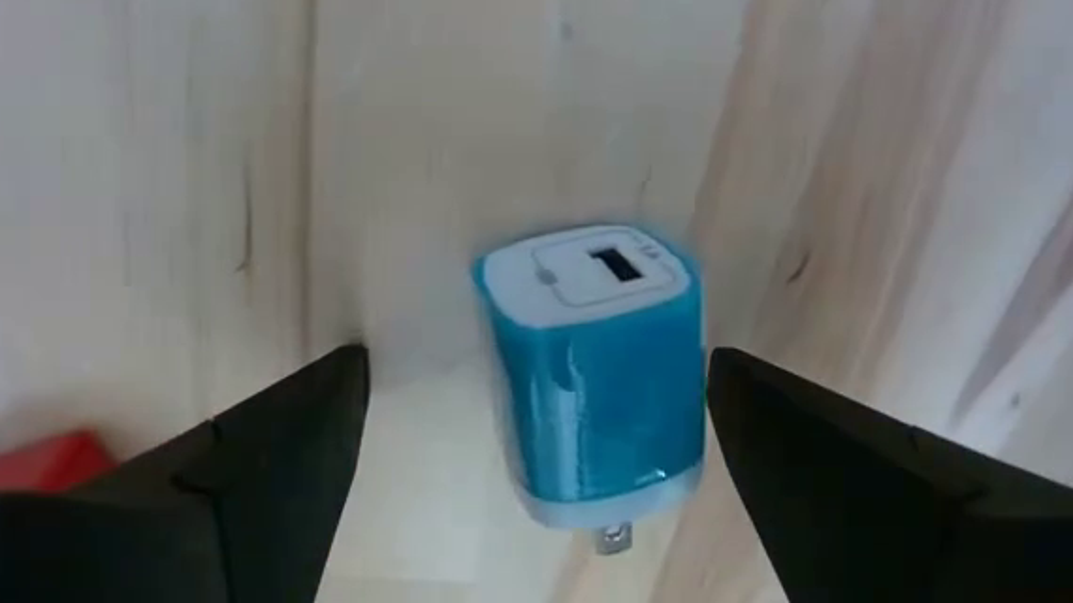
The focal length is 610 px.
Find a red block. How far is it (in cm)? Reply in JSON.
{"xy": [57, 462], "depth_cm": 10.2}
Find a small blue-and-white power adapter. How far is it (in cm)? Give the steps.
Location: (592, 298)
Opposite edges: (577, 228), (634, 518)
Apparent size = √((634 - 577)² + (518 - 228)²) = 296 px
Real size ≈ 4.4 cm
Distance from the camera = focal length × real size / apparent size = 610 × 4.4 / 296 = 9.1 cm
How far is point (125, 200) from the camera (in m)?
0.091
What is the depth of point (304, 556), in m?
0.079
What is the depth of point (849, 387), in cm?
11.7
